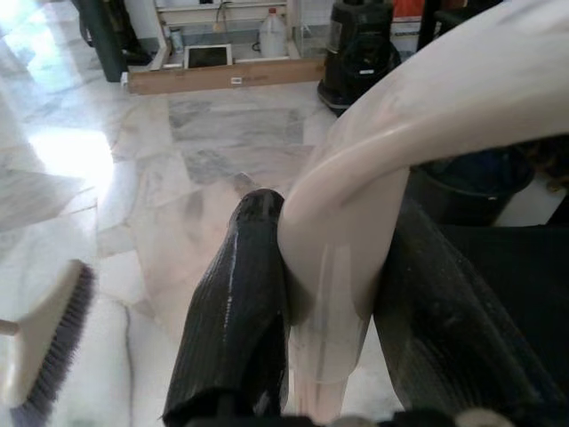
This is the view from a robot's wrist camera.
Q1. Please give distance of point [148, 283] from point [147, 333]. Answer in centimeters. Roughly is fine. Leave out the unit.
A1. 14

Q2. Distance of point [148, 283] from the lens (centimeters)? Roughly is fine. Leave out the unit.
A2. 92

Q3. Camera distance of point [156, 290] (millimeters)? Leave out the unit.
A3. 903

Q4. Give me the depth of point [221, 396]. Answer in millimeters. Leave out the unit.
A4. 66

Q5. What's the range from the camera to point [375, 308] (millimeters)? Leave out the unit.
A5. 79

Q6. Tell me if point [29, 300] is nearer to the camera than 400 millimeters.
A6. No

